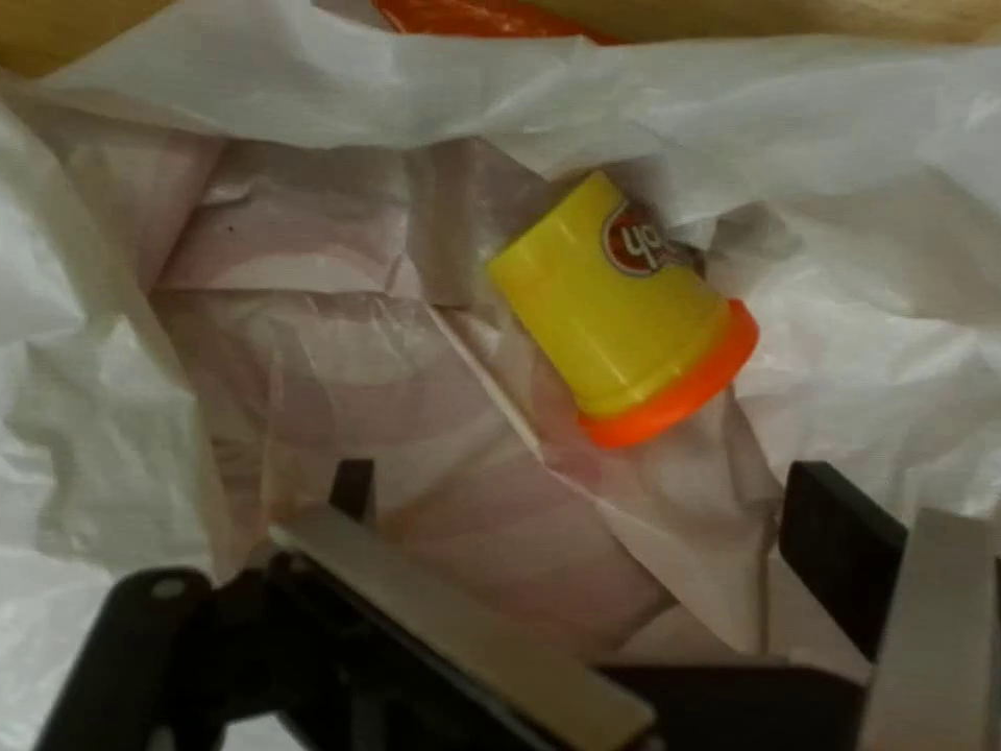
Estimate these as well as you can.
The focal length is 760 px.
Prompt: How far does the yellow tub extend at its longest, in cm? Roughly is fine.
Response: 6

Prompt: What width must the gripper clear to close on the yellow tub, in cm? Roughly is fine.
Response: 4

